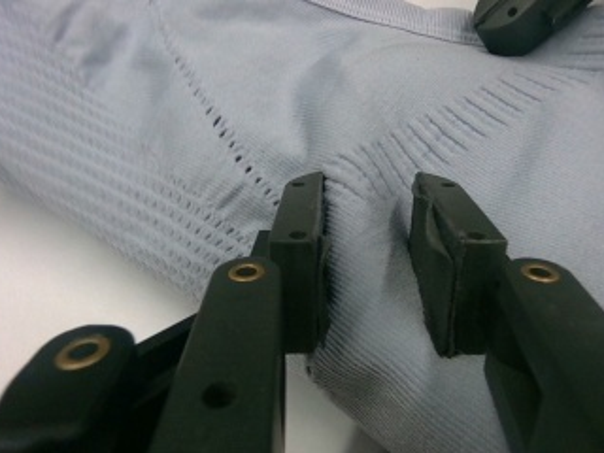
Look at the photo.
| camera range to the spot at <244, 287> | 6.8 cm. |
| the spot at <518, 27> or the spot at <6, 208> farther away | The spot at <6, 208>. |
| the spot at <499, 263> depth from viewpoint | 7.0 cm. |
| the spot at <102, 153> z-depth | 12.5 cm. |
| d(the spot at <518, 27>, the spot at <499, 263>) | 8.7 cm. |
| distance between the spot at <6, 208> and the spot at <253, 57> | 10.7 cm. |
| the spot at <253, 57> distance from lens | 13.6 cm. |
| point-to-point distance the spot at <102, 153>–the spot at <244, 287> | 8.1 cm. |
